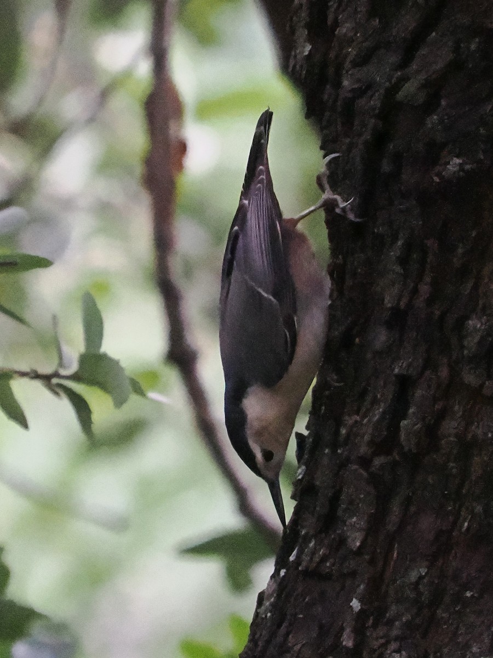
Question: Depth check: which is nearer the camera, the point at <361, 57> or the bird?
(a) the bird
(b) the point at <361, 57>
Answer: b

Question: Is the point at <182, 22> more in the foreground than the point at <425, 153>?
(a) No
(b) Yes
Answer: a

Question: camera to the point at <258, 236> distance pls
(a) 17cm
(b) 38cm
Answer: b

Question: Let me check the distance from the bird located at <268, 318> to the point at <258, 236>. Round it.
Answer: 3cm

